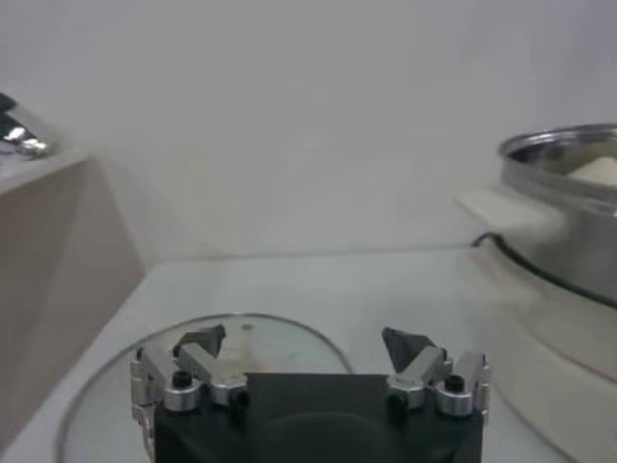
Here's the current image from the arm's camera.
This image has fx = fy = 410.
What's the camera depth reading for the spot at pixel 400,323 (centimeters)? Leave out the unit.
51.4
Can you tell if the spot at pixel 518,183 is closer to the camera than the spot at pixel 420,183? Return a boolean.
True
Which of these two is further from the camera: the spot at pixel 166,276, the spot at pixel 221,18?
spot at pixel 166,276
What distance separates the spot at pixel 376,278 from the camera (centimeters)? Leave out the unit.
61.7
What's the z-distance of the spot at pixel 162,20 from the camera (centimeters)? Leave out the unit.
58.0
